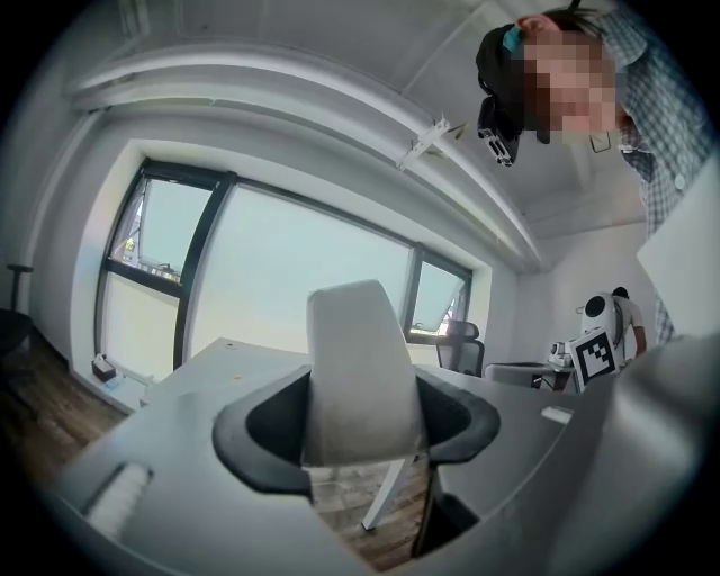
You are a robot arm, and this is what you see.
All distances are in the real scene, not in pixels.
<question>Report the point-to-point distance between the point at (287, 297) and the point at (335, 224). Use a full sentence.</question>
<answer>The point at (287, 297) and the point at (335, 224) are 681 mm apart.</answer>
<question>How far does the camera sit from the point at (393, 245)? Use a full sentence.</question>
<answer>The distance between the camera and the point at (393, 245) comes out to 1531 mm.</answer>
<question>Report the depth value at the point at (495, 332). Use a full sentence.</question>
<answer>Measured from the camera, the point at (495, 332) is 1650 mm away.</answer>
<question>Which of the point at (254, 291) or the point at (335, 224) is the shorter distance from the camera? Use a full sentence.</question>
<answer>Checking the point at (254, 291) against the point at (335, 224), the one with less depth is the point at (254, 291).</answer>
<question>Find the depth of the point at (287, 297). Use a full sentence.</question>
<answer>Seen from the camera, the point at (287, 297) lies at a depth of 1149 mm.</answer>
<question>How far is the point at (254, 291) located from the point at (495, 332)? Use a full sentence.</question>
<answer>The straight-line distance between the point at (254, 291) and the point at (495, 332) is 2450 mm.</answer>
